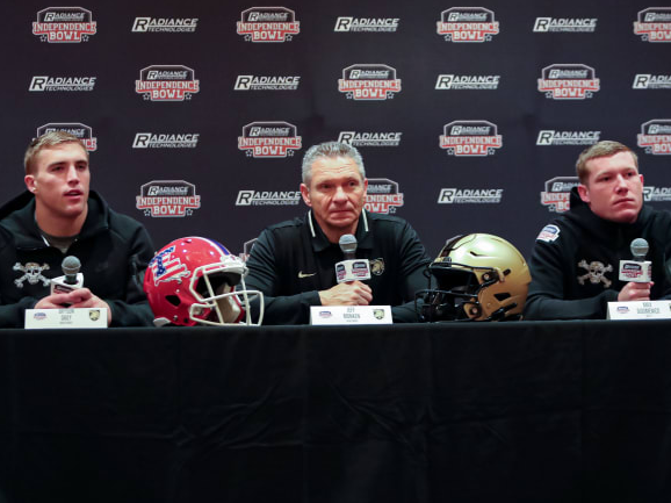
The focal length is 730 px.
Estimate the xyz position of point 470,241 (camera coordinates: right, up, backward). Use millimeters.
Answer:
(532, 41, -2859)

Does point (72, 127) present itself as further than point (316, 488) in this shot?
Yes

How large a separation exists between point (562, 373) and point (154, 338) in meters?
1.07

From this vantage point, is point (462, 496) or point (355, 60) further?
point (355, 60)

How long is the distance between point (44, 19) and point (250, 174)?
1.78m

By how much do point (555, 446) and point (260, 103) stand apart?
3.71m

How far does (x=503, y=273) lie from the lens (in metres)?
2.76

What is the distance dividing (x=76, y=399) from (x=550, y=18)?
4445 mm

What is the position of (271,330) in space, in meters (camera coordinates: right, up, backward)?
(-0.17, -0.20, -1.88)

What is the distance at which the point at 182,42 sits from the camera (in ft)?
16.7

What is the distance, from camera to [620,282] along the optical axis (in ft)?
10.2

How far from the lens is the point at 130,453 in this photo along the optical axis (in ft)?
6.04

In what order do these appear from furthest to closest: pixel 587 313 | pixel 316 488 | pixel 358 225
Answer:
pixel 358 225
pixel 587 313
pixel 316 488

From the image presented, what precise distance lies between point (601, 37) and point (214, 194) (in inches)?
117

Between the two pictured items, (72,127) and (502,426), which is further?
(72,127)

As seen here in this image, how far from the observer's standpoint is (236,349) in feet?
6.16

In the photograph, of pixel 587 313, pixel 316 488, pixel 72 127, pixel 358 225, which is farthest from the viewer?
pixel 72 127

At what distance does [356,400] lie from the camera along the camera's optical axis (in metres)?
1.88

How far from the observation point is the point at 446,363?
1.90 m

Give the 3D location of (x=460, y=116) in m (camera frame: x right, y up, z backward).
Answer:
(0.88, 0.95, -5.13)

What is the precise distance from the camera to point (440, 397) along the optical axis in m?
1.89

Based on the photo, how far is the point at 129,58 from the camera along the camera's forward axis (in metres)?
5.06

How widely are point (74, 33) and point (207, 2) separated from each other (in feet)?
3.08
